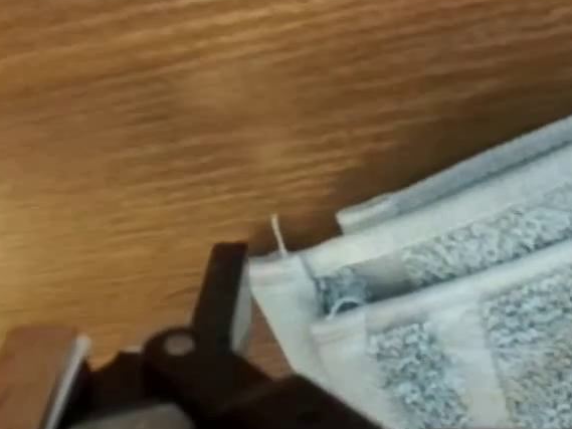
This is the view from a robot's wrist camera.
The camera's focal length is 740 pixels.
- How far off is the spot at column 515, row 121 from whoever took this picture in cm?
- 16.3 centimeters.
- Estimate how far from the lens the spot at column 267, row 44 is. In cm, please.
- Roughly 16.3 centimeters.
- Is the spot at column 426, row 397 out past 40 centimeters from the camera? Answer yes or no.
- no
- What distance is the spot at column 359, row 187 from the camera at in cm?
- About 17.3 centimeters from the camera.
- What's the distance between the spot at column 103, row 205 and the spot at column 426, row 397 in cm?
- About 9.1 centimeters.
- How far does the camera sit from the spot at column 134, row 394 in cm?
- Looks like 11.3 centimeters.
